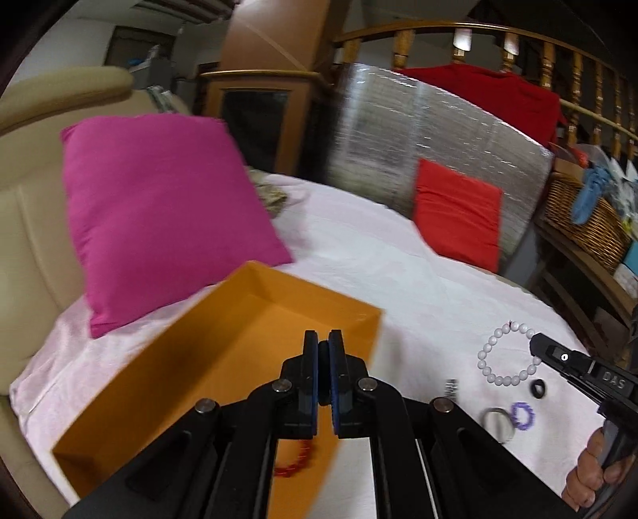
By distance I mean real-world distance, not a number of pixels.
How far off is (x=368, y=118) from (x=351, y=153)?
17.2 centimetres

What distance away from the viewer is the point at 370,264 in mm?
542

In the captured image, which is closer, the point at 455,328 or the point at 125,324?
the point at 125,324

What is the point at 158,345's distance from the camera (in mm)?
202

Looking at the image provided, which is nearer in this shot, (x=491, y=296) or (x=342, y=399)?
(x=342, y=399)

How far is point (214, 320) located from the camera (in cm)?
29.0

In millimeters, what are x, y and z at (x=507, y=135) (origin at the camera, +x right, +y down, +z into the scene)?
(799, -583, 674)

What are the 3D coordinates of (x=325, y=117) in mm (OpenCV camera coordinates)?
(29, -640, 856)

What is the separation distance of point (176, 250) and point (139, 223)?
65 mm

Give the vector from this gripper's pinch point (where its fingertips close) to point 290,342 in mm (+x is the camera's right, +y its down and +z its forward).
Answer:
(-36, 53, 173)

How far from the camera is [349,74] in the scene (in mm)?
731

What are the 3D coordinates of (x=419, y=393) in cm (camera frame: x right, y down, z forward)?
(12.9, 15.3, 26.8)

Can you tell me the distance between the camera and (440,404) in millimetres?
57

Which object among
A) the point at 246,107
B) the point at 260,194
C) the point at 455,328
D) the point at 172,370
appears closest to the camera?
the point at 172,370

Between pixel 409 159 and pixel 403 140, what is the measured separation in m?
0.084

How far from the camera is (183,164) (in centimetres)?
30.6

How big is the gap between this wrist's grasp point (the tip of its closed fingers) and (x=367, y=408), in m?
0.069

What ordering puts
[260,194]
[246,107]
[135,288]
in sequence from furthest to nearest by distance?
[246,107], [260,194], [135,288]

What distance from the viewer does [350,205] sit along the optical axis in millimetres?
622

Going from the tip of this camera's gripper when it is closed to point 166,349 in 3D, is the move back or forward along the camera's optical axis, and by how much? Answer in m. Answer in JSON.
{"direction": "forward", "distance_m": 0.084}

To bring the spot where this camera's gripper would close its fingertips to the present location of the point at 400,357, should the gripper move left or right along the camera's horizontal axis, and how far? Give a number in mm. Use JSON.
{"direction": "right", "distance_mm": 115}

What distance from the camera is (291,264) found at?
0.481 meters

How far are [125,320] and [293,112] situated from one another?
2.521 feet

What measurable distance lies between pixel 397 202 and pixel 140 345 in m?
1.015

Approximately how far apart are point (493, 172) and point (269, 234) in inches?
38.26

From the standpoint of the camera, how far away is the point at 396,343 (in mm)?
334

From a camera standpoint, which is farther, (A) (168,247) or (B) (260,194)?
(B) (260,194)
